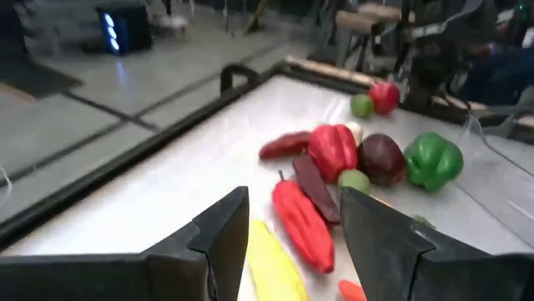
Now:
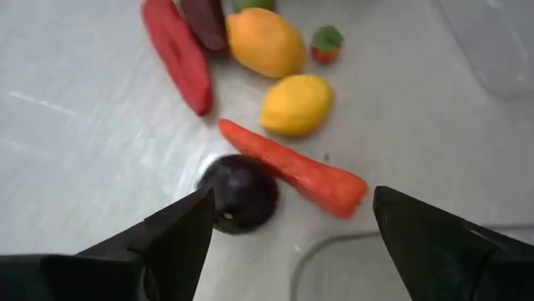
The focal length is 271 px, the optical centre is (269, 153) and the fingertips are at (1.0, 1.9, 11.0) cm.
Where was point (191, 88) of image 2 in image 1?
[318, 247]
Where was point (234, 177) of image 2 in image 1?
out of view
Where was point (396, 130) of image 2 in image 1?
out of view
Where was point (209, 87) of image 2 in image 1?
[334, 248]
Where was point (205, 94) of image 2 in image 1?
[332, 253]
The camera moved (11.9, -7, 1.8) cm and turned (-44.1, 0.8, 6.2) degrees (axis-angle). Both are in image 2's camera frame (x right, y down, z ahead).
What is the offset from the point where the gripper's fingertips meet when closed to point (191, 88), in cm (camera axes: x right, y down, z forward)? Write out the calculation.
In image 1: (318, 247)
Lens distortion: small
Without the rotation = (318, 247) rotated by (44.1, -0.8, -6.2) degrees = (314, 21)
Shift in x = 314 - 191 = 123 px
Pixels from centre = 314 - 269 = 45 px
Depth = (focal length * move right - pixels from centre * move ahead) / shift = (271 * 11.9 - 45 * 1.8) / 123 = (3224.9 - 81) / 123 = 3143.9 / 123 = 25.6 cm
Right of the camera = (x - centre x) * depth / focal length = (191 - 269) * 25.6 / 271 = -7.4 cm
Down from the camera = (y - centre y) * depth / focal length = (88 - 153) * 25.6 / 271 = -6.1 cm
From the fingertips = (right, down, depth) - fingertips = (-7.4, -6.1, 25.6) - (1.0, 1.9, 11.0) = (-8.4, -8.0, 14.6) cm
Is that point where the fingertips would close? no
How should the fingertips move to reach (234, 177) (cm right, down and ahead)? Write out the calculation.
In image 1: out of view, so can't triangulate
Depth by eye ≈ 21.5 cm
Right of the camera = (x - centre x) * depth / focal length = (234 - 269) * 21.5 / 271 = -2.8 cm
Down from the camera = (y - centre y) * depth / focal length = (177 - 153) * 21.5 / 271 = 1.9 cm
From the fingertips = (right, down, depth) - fingertips = (-2.8, 1.9, 21.5) - (1.0, 1.9, 11.0) = (-3.8, 0.0, 10.5) cm
Is that point where the fingertips would close? no
